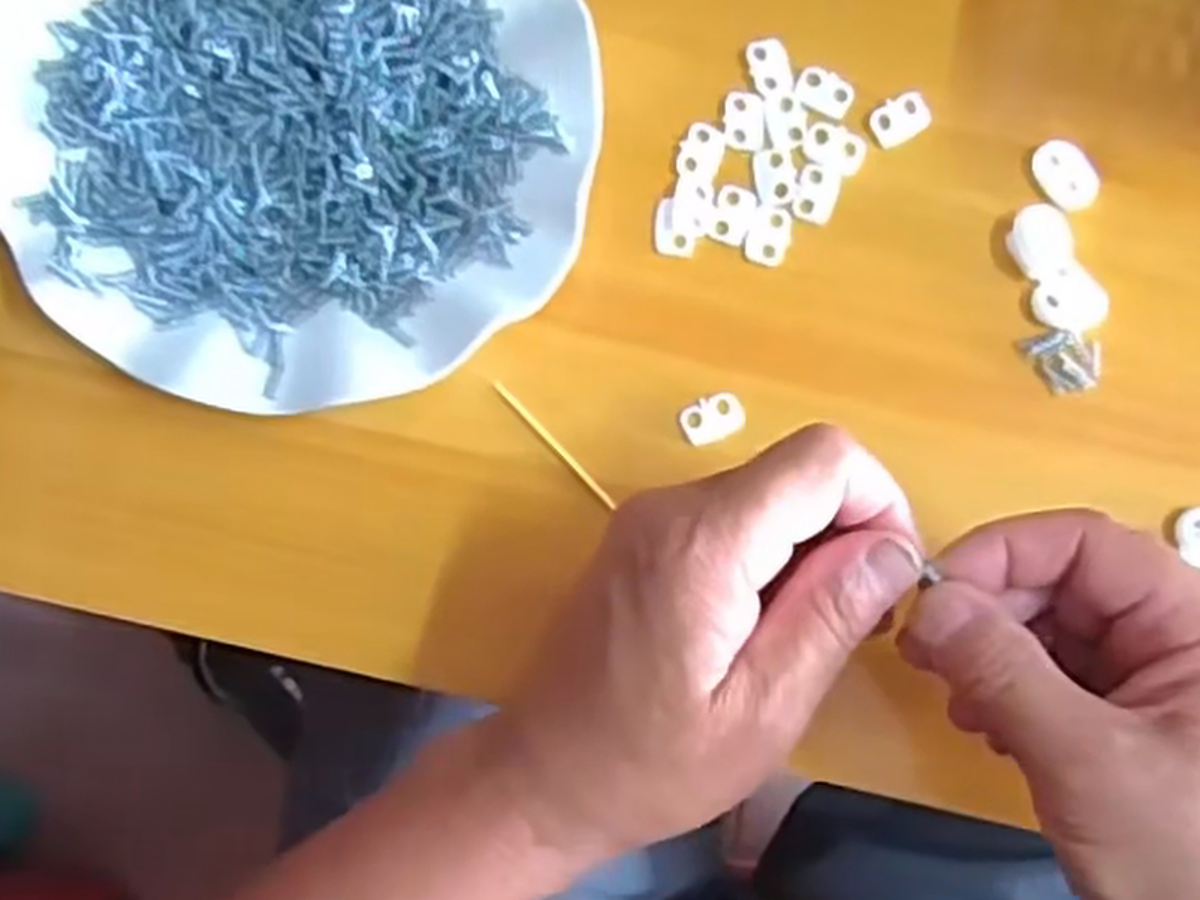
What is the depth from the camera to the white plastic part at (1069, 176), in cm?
38.0
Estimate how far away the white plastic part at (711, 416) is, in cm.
37.1
